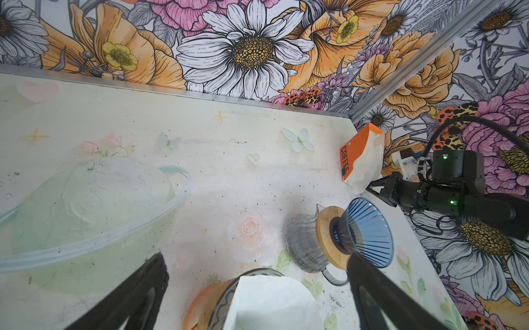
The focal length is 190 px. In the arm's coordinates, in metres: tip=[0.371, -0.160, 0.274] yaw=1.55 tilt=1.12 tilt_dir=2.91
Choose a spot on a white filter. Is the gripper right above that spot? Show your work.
White filter: at (272, 302)
Going straight down, the gripper lands at: (187, 288)
Error right in the picture: about 0.064 m
Error up in the picture: about -0.017 m
Picture right, in the arm's axes = (cos(yaw), sin(yaw)) = (cos(1.55), sin(1.55)) = (0.021, 1.000)
Picture up, in the arm's axes = (-sin(yaw), cos(yaw)) = (-1.000, 0.021)
Move = error right * picture right + error up * picture up = 0.064 * (0.021, 1.000) + (-0.017) * (-1.000, 0.021) = (0.018, 0.064) m
Target = tip + move = (0.371, -0.160) + (0.018, 0.064) = (0.389, -0.096) m
Distance to move = sqrt(0.018^2 + 0.064^2) = 0.066 m
Lined up (within 0.02 m)? 0.066 >= 0.02, so no
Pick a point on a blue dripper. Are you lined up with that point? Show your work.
Blue dripper: at (364, 231)
Going straight down, the gripper lands at: (187, 288)
Error right in the picture: about 0.268 m
Error up in the picture: about 0.076 m
Picture right, in the arm's axes = (cos(yaw), sin(yaw)) = (cos(1.55), sin(1.55)) = (0.021, 1.000)
Picture up, in the arm's axes = (-sin(yaw), cos(yaw)) = (-1.000, 0.021)
Move = error right * picture right + error up * picture up = 0.268 * (0.021, 1.000) + 0.076 * (-1.000, 0.021) = (-0.070, 0.270) m
Target = tip + move = (0.371, -0.160) + (-0.070, 0.270) = (0.301, 0.110) m
Distance to move = sqrt((-0.070)^2 + 0.270^2) = 0.279 m
Lined up (within 0.02 m)? 0.279 >= 0.02, so no
